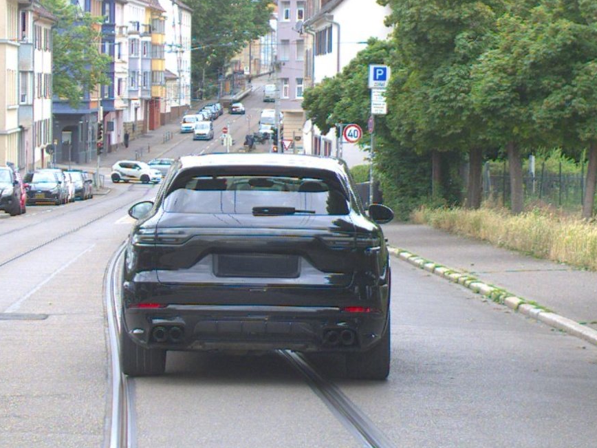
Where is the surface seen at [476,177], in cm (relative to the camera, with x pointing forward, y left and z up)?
(6682, -502, 129)

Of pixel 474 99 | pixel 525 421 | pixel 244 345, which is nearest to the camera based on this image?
pixel 525 421

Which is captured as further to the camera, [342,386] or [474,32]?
[474,32]

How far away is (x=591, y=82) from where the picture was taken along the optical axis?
40835 mm

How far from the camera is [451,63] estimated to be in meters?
49.2

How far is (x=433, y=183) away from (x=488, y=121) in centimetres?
1925

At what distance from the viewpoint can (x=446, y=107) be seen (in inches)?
1948

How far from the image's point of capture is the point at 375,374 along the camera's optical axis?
1682 cm

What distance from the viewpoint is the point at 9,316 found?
2532 cm

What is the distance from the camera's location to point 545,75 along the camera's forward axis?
135 ft

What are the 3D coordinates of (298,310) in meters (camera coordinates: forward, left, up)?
(15.99, 0.00, -0.58)

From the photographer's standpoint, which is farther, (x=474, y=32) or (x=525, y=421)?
(x=474, y=32)

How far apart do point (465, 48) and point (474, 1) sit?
109cm

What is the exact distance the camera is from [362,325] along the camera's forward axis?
53.0 feet

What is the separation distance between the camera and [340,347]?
1631 centimetres

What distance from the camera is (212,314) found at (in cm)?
1610

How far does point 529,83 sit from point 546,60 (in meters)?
0.70

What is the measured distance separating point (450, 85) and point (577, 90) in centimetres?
784

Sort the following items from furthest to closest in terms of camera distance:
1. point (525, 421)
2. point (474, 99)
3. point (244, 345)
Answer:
1. point (474, 99)
2. point (244, 345)
3. point (525, 421)

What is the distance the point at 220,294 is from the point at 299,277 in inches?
23.9

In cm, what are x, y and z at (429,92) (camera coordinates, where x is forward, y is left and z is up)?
(5108, -284, 283)

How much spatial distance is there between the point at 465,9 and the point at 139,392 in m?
32.7
